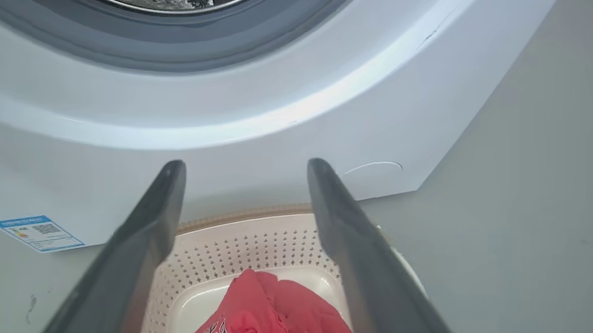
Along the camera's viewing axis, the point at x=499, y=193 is 0.59 m out.
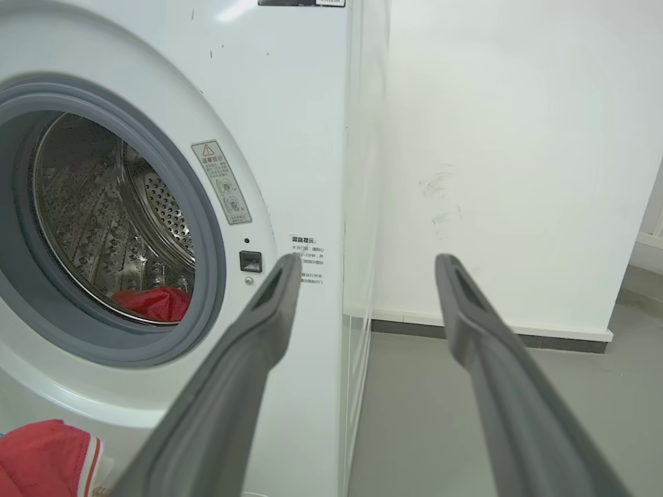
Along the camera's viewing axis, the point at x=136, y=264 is 0.78 m out.
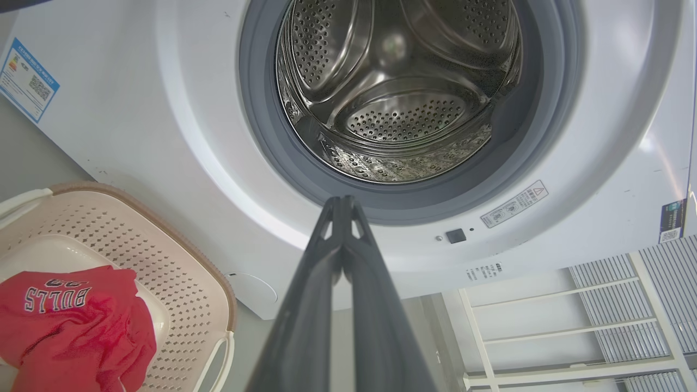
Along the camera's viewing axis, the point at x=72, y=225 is 0.36 m out.
